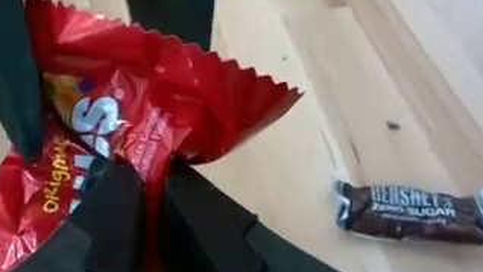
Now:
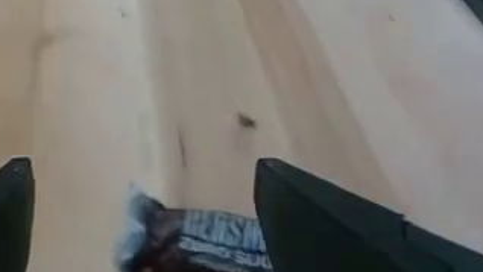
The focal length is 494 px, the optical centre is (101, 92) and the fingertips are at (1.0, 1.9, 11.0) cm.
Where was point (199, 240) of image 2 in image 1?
[383, 204]
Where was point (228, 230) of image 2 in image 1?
[400, 196]
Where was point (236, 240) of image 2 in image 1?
[406, 202]
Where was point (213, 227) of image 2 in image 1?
[390, 195]
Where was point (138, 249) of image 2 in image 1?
[349, 212]
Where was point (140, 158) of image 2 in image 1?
[330, 159]
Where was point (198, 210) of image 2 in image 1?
[378, 186]
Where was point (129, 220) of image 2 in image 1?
[338, 195]
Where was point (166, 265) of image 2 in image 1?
[367, 219]
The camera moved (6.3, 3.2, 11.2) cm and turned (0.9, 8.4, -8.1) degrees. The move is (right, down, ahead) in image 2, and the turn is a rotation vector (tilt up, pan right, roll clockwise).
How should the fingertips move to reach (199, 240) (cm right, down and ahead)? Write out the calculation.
Same point in image 1: (383, 204)
Lens distortion: small
Corrected for the turn = (383, 204) rotated by (-0.9, -8.4, 8.1) degrees = (278, 236)
Parallax in x = 278 − 199 = 79 px
Pixels from centre = 278 − 101 = 177 px
Depth = (focal length × move right − pixels from centre × move ahead) ÷ parallax = (494 × 6.3 − 177 × 11.2) ÷ 79 = (3112.2 − 1982.4) ÷ 79 = 1129.8 ÷ 79 = 14.3 cm
Right of the camera = (x − centre x) × depth ÷ focal length = (199 − 101) × 14.3 ÷ 494 = 2.8 cm
Down from the camera = (y − centre y) × depth ÷ focal length = (240 − 92) × 14.3 ÷ 494 = 4.3 cm
Offset = (right, down, depth) − fingertips = (2.8, 4.3, 14.3) − (1.0, 1.9, 11.0) = (1.8, 2.4, 3.3) cm
Between the fingers? no
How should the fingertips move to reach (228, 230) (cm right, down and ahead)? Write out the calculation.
Same point in image 1: (400, 196)
Lens distortion: too large to triangulate
Estimated depth ≈ 13.7 cm
Right of the camera = (x − centre x) × depth ÷ focal length = (228 − 101) × 13.7 ÷ 494 = 3.5 cm
Down from the camera = (y − centre y) × depth ÷ focal length = (230 − 92) × 13.7 ÷ 494 = 3.8 cm
Offset = (right, down, depth) − fingertips = (3.5, 3.8, 13.7) − (1.0, 1.9, 11.0) = (2.5, 1.9, 2.7) cm
Between the fingers? no
